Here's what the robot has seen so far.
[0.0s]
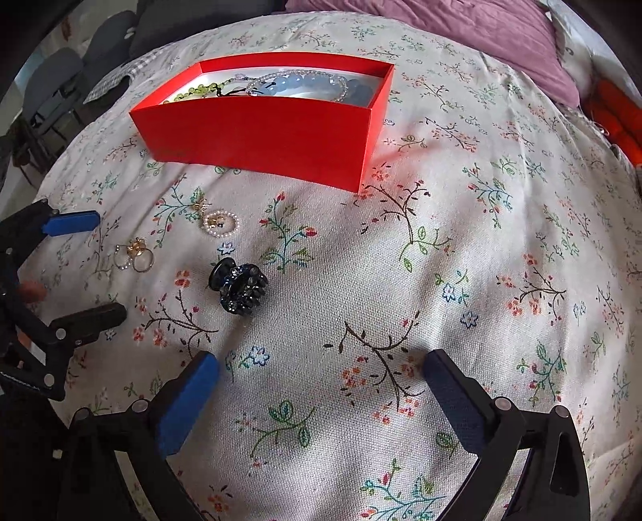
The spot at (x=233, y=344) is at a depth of 103 mm.
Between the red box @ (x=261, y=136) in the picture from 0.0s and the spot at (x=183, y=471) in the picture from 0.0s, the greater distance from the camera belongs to the red box @ (x=261, y=136) in the picture from 0.0s.
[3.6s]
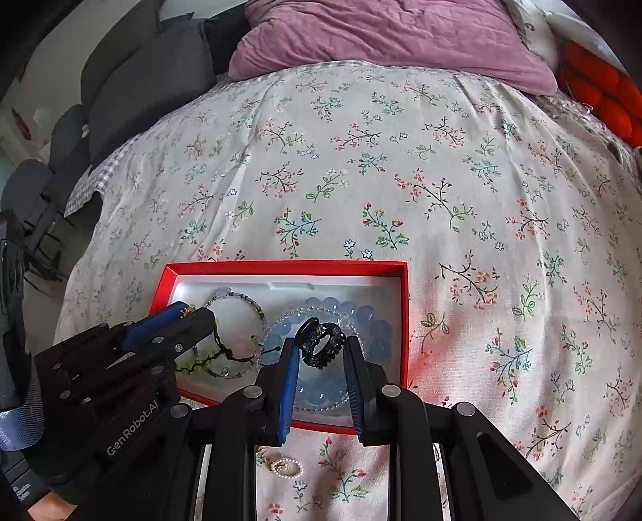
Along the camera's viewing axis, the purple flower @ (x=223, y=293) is 169 mm out.
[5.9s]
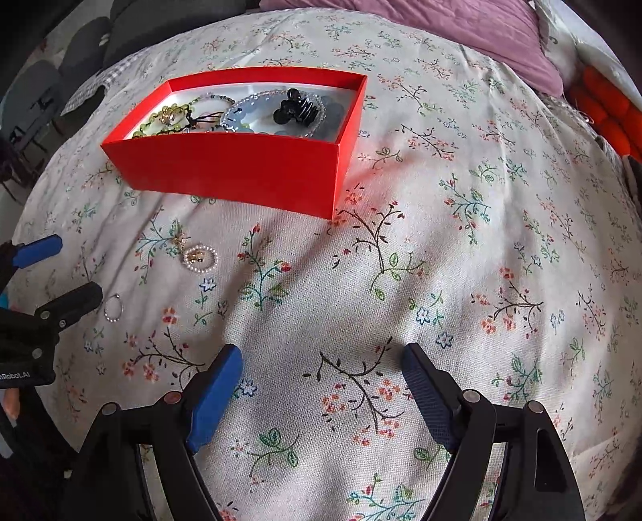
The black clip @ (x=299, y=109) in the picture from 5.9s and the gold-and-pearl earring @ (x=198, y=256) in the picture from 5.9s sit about 106 mm from each other.
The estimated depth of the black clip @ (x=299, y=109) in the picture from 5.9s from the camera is 119 mm.
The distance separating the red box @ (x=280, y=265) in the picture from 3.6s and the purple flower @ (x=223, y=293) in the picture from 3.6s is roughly 52 mm.
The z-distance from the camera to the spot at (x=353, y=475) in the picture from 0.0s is 79 mm.
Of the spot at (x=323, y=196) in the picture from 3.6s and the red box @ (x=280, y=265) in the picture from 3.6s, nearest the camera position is the red box @ (x=280, y=265) in the picture from 3.6s.
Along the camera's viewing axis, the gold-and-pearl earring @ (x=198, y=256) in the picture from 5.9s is 137 mm out.
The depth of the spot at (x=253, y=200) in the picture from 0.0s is 140 mm.
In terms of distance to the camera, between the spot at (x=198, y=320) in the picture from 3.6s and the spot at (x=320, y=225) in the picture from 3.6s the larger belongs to the spot at (x=320, y=225) in the picture from 3.6s.
